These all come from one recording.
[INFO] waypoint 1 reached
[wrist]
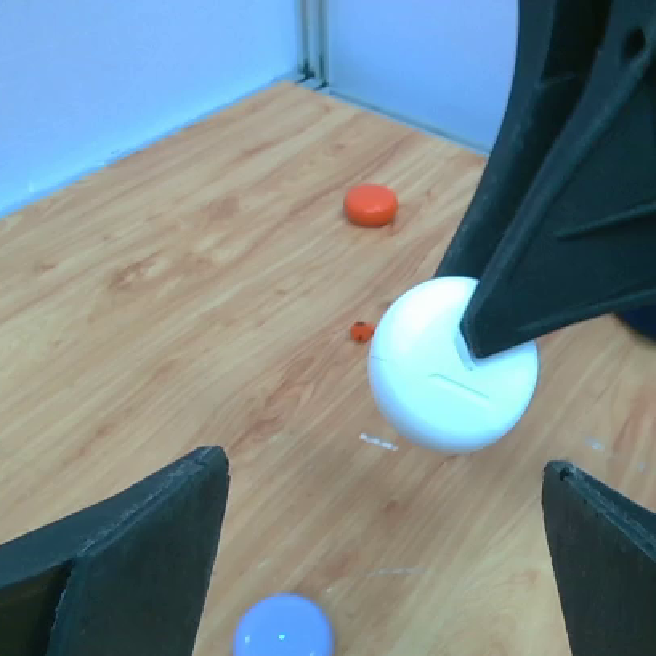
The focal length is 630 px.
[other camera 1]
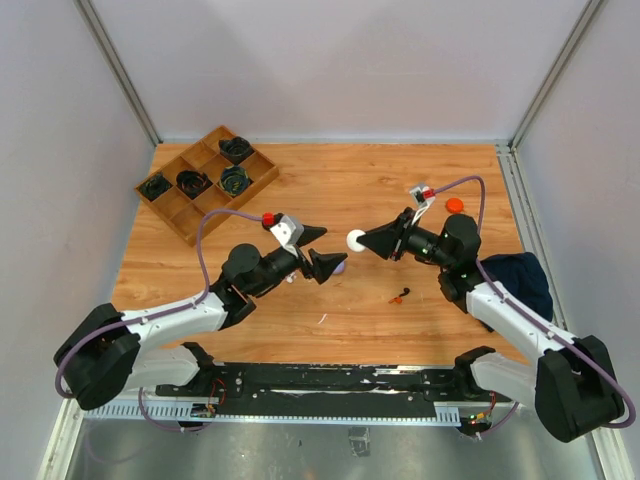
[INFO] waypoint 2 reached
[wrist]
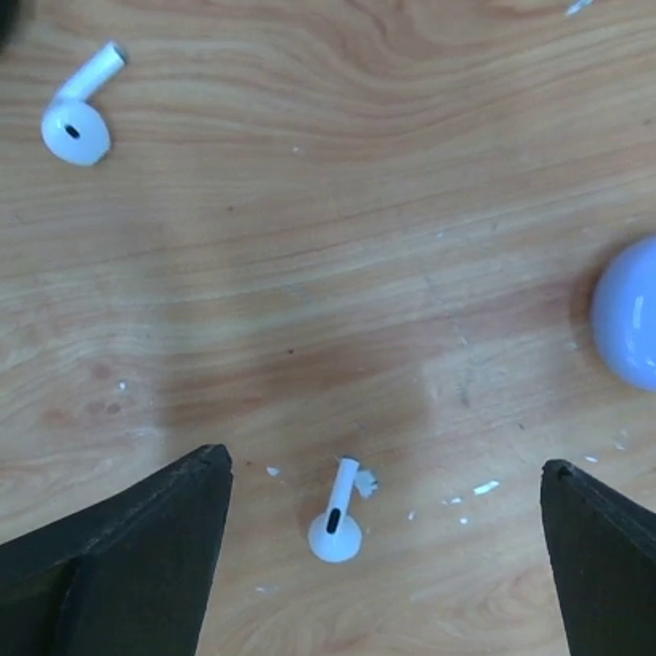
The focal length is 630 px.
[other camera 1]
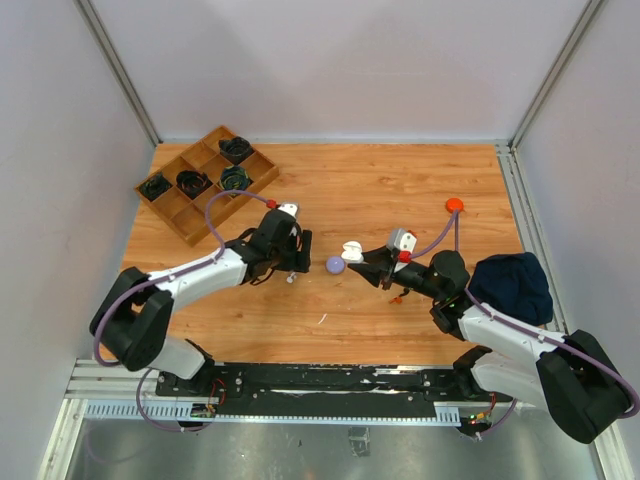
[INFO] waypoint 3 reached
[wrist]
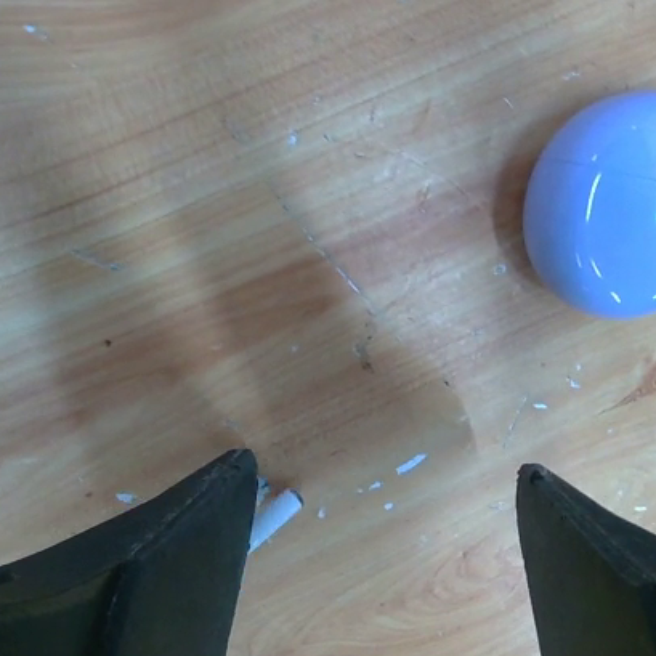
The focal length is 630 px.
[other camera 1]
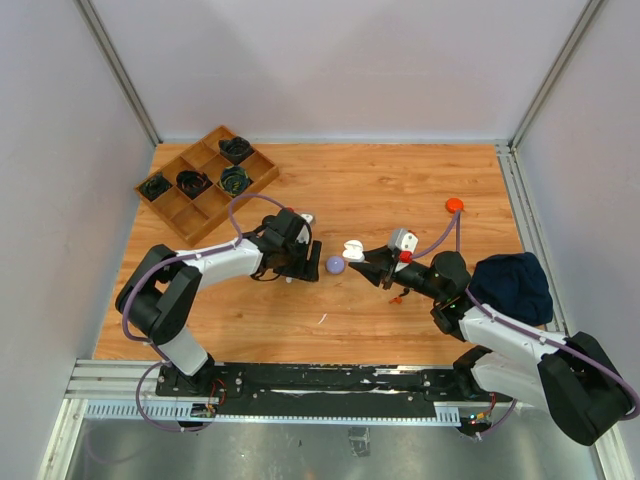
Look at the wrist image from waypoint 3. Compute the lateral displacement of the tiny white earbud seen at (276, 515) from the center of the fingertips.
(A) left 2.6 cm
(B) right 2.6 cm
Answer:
(A)
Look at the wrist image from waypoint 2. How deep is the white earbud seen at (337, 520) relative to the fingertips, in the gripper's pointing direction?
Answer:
0.9 cm
